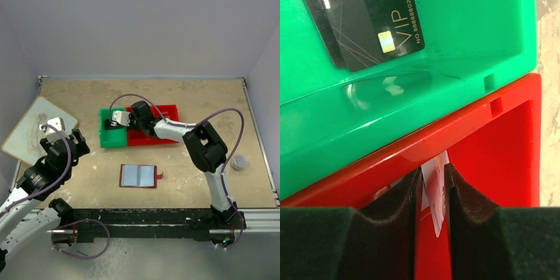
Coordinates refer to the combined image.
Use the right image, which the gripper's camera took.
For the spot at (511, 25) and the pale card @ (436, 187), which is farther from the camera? the pale card @ (436, 187)
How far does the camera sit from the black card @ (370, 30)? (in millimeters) about 130 mm
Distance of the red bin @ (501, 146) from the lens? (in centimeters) about 13.2 cm
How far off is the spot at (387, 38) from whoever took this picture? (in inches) about 5.4 in
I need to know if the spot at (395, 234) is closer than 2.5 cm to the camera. no
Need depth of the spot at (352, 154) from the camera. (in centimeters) about 6.5 cm
